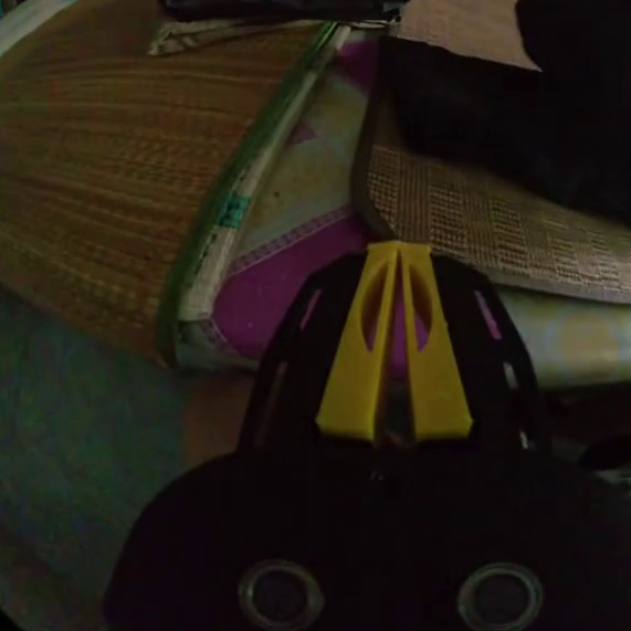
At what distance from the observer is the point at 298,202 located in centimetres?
31.8

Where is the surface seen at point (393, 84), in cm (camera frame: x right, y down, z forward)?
(9.8, -32.8, 35.6)

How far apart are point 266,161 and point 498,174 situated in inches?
11.36

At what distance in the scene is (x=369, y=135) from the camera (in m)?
0.33

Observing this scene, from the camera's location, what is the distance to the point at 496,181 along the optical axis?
315 millimetres

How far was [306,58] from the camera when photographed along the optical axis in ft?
1.23

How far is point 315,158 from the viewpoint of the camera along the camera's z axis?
1.109ft

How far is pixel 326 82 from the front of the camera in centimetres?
38.8

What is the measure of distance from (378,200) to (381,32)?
1.537ft

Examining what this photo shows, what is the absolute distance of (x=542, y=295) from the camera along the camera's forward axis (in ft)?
0.90

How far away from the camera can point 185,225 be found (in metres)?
0.29

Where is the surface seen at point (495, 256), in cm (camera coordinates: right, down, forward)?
(18.5, -5.6, 28.3)

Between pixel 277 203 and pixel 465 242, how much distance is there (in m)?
0.20

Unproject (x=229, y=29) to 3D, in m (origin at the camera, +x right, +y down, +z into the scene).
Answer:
(-0.183, -0.451, 0.378)

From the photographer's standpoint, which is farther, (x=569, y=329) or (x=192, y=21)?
(x=192, y=21)

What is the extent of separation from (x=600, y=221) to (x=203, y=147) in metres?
0.53

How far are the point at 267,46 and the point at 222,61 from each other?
0.263 ft

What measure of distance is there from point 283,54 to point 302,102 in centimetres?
12.5

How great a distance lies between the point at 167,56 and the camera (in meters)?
0.38
